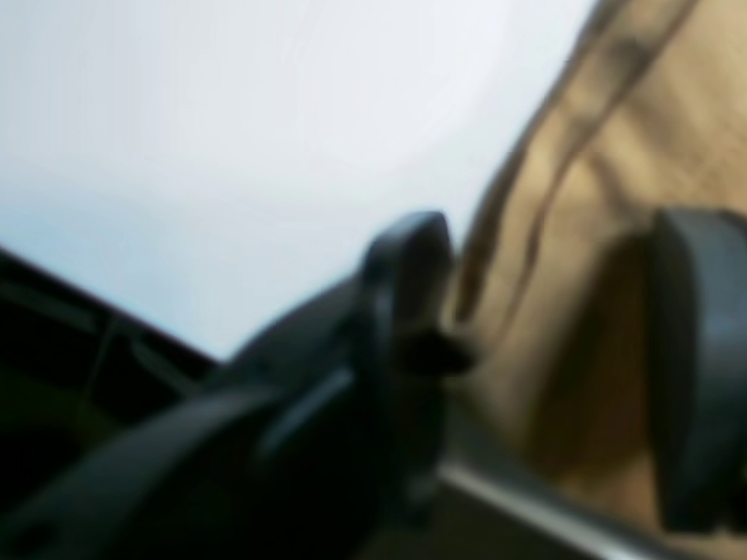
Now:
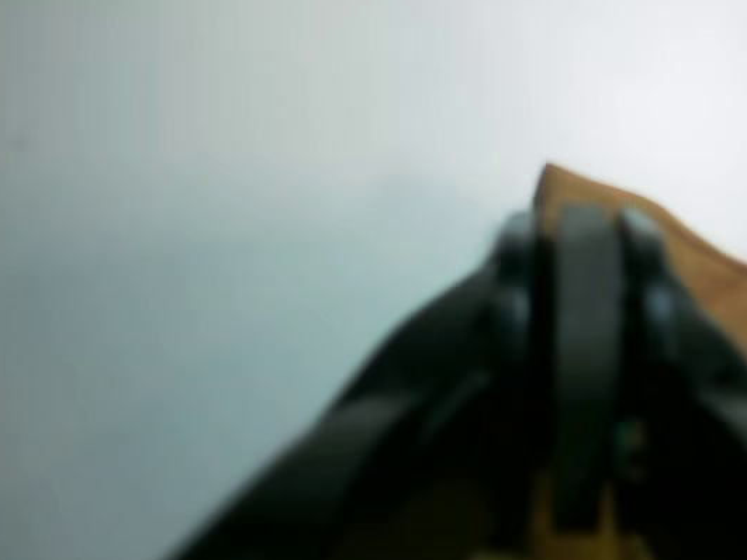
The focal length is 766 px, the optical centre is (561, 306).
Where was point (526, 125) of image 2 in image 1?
out of view
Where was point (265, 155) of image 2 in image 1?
out of view
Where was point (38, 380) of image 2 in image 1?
out of view
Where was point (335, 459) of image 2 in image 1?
on the gripper
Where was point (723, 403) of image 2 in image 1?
on the gripper
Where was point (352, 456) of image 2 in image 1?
on the gripper
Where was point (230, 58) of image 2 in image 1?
out of view
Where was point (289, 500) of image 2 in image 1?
on the gripper
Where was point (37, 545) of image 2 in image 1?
out of view
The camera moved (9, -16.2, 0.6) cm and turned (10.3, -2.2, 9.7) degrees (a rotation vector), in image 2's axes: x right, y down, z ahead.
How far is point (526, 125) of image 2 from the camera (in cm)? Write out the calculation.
Match in image 1: out of view, so can't triangulate
Depth: about 13.9 cm
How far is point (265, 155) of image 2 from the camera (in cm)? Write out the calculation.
Match in image 1: out of view, so can't triangulate
Depth: about 13.6 cm
